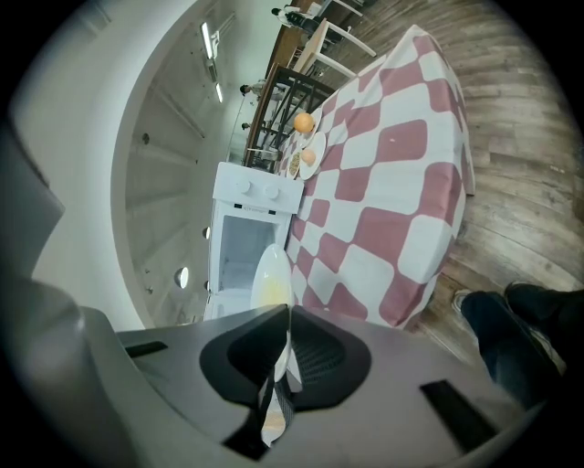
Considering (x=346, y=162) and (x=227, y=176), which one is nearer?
(x=346, y=162)

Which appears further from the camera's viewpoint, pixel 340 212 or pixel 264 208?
pixel 264 208

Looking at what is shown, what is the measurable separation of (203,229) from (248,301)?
524.7 centimetres

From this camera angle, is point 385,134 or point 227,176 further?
point 227,176

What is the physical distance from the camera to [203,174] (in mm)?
4238

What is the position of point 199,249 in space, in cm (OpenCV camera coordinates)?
(-357.4, 59.0, 475.9)

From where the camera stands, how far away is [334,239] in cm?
25.7

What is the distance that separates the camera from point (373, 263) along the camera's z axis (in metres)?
0.171

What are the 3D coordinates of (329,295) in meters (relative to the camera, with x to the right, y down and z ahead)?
(0.074, 0.116, 0.246)

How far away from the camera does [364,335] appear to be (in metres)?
0.057

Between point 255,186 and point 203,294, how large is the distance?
5806 millimetres

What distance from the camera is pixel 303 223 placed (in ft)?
1.273

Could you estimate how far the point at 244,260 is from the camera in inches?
27.11

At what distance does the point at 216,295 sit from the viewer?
418mm

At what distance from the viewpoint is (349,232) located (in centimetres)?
22.2

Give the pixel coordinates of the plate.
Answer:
(272,274)

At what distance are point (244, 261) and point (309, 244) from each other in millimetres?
461

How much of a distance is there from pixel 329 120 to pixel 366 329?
1.469 ft
